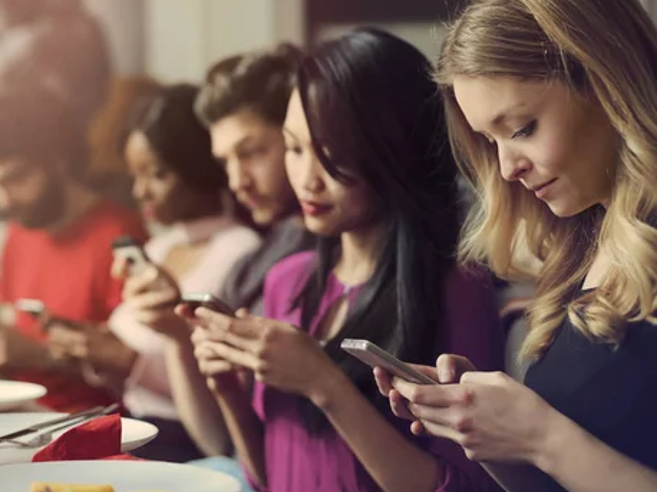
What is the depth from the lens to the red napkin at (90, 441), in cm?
105.9
